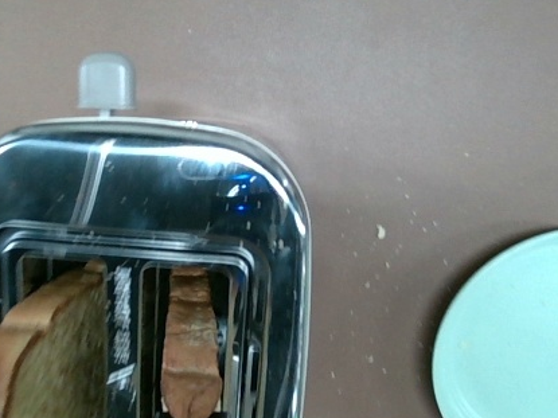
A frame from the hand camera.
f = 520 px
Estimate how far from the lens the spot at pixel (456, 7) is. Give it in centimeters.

37.1

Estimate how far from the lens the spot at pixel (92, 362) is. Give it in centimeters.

23.7

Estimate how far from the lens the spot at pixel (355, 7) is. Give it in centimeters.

36.9

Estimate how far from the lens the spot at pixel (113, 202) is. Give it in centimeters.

19.8

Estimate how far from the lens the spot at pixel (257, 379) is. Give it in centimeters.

21.3

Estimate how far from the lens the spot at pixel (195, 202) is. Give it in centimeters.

19.9

